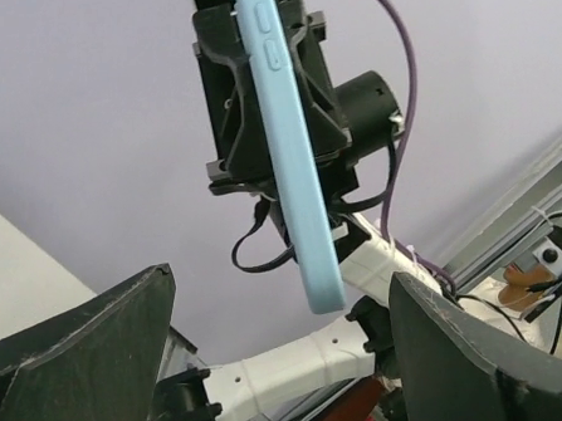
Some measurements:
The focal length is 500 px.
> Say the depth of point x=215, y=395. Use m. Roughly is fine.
0.54m
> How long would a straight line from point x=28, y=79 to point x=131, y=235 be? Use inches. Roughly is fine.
11in
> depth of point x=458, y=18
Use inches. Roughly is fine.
30in
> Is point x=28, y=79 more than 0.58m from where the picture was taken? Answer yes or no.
yes
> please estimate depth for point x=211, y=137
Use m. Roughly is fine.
0.79m
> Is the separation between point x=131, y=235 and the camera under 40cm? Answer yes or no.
no
